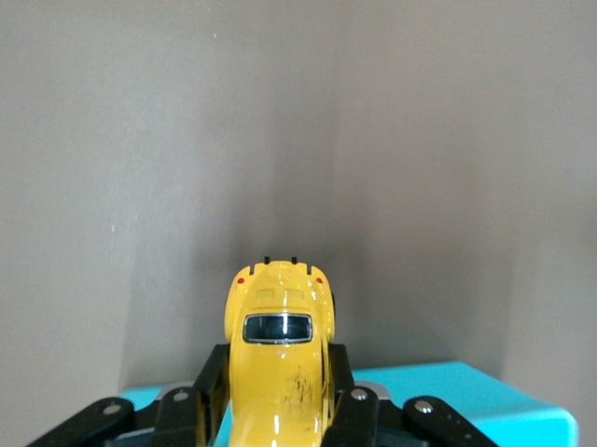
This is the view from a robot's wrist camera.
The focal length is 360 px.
Pixel (440, 75) — depth? Answer in a sentence.
The estimated depth of pixel (440, 75) from the camera is 31.3 cm.
Along the camera's viewing axis, how much farther is pixel (487, 56) than pixel (186, 359)? Answer in a sentence.
Taking pixel (186, 359) as the reference, pixel (487, 56) is farther away by 4.7 cm.
For pixel (320, 405) and pixel (74, 362), whose distance to the camera is larger? Answer in a sentence.
Of pixel (320, 405) and pixel (74, 362), the one with the larger depth is pixel (74, 362).
does the camera sit more than 40 cm from pixel (376, 379)
no
How far are pixel (74, 362) and pixel (459, 202) from each other? Answer in a sentence.
In the real scene, pixel (74, 362) and pixel (459, 202) are separated by 33.5 cm, point to point.
